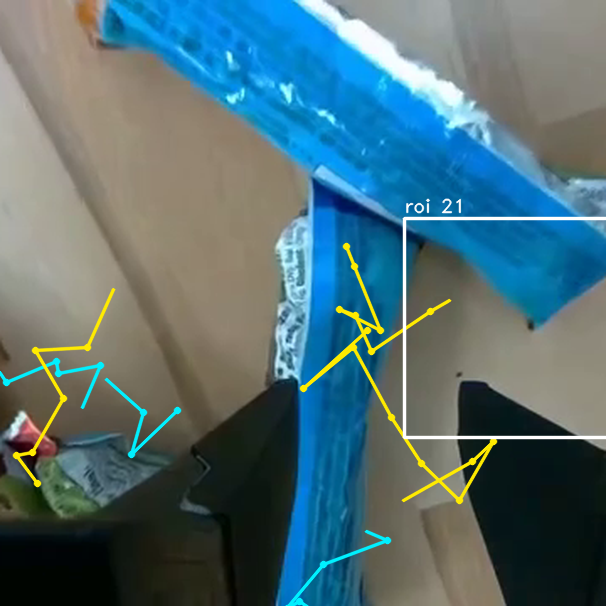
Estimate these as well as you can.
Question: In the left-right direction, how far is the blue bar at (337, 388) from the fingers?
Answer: Best guess: 0.8 cm left.

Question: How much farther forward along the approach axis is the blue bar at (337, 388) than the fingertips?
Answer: 1.0 cm along the approach axis.

